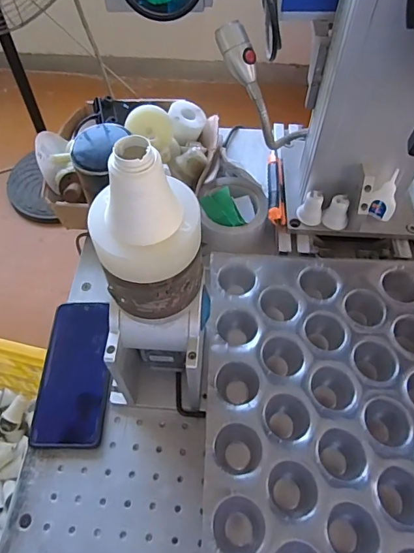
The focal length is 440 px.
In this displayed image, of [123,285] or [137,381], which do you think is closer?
[123,285]

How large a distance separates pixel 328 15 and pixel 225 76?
5.848ft

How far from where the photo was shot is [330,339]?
52.7 cm

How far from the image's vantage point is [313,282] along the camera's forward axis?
539 mm

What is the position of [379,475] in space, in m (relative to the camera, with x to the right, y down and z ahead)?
(0.157, 0.178, 0.434)

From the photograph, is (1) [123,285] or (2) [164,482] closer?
(1) [123,285]

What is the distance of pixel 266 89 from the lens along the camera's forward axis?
6.113 feet

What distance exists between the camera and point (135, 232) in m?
0.279

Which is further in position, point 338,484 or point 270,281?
point 270,281

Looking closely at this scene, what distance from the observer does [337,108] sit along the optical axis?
44.6 centimetres

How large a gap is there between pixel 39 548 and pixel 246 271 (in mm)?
346

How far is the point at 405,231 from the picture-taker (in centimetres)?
56.4

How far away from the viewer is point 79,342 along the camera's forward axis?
20.56 inches

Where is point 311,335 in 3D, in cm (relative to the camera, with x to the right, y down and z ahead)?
(11.9, 6.4, 51.8)

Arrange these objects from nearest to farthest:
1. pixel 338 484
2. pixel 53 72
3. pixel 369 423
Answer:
pixel 338 484
pixel 369 423
pixel 53 72

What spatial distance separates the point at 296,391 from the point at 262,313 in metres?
0.087

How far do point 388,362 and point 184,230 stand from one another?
0.315m

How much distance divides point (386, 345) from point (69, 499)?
367mm

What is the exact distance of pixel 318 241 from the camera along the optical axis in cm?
58.8

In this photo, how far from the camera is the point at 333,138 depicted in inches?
18.98

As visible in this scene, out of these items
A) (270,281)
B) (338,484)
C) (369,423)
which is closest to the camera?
(338,484)

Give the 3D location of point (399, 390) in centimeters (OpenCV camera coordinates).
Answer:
(19.7, 11.3, 47.4)

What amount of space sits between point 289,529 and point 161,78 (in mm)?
2145
